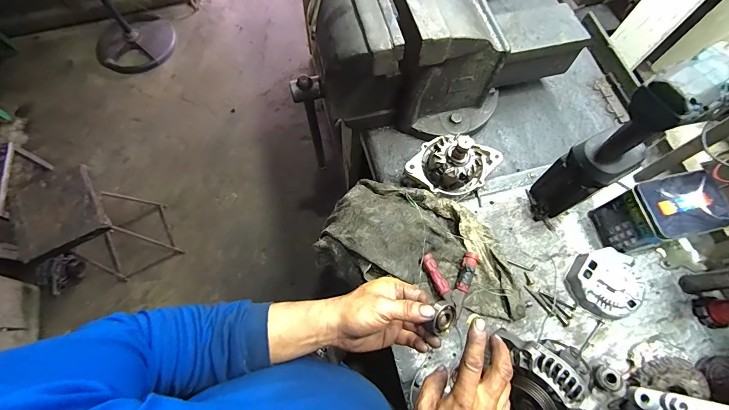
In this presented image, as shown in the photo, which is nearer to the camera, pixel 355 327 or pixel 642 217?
pixel 355 327

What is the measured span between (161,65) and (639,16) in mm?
2068

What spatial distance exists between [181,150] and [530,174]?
161.5cm

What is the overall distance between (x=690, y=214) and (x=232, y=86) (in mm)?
1835

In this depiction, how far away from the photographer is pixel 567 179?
53.9 cm

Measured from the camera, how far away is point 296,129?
1695mm

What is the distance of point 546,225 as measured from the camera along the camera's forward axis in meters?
0.63

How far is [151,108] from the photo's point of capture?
5.717ft

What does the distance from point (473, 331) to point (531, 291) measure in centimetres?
27.8

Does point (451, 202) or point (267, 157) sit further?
point (267, 157)

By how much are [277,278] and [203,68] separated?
1.20 m

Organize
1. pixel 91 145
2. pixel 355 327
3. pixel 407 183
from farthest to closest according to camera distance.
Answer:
pixel 91 145 > pixel 407 183 > pixel 355 327

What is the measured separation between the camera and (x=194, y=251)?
1.46 meters

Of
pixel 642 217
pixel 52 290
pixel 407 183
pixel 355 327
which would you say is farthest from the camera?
pixel 52 290

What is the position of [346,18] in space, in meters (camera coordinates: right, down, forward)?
(-0.027, -0.283, 0.507)

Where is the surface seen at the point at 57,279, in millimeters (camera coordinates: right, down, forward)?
(-1228, 299, 1335)

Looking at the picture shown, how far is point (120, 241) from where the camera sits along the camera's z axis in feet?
4.87

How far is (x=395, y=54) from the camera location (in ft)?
1.59

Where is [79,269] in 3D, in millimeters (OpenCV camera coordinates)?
(-1174, 265, 1373)

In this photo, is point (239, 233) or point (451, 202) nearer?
point (451, 202)

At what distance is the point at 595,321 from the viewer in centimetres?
56.2

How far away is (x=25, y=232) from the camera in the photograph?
996mm

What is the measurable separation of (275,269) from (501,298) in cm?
116.1
